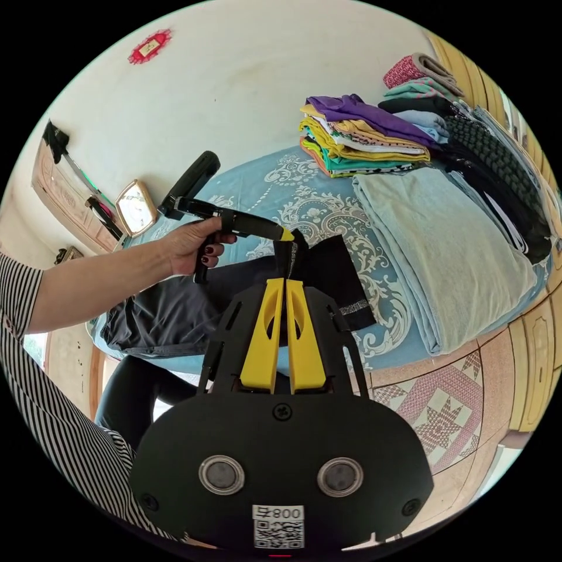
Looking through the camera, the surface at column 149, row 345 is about 33.1 centimeters away.
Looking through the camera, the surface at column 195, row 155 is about 63.4 centimeters away.
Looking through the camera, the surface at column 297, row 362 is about 6.7 centimeters away.
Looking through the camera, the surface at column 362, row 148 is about 28.7 centimeters away.
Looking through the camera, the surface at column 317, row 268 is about 28.4 centimeters away.
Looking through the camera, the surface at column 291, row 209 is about 39.6 centimeters away.
